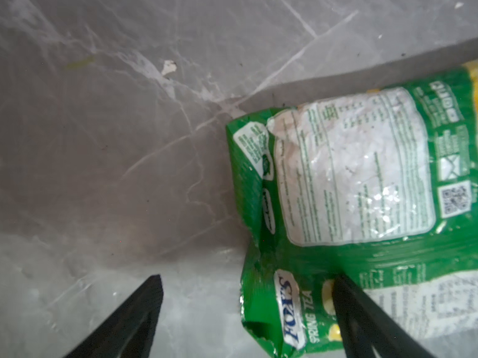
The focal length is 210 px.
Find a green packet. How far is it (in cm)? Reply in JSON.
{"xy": [395, 186], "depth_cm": 8.1}
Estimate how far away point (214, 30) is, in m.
0.097
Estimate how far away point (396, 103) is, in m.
0.080
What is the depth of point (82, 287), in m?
0.126
